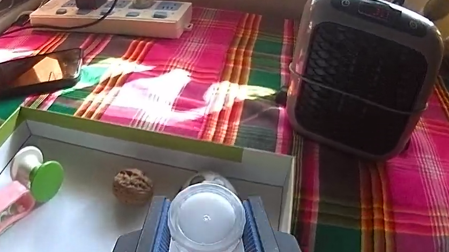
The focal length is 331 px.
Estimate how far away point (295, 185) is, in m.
0.250
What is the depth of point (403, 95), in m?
0.211
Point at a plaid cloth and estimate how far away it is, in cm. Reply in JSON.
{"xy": [392, 208], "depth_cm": 22.9}
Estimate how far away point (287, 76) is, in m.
0.367
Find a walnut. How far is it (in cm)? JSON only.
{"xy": [130, 185], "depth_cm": 22.0}
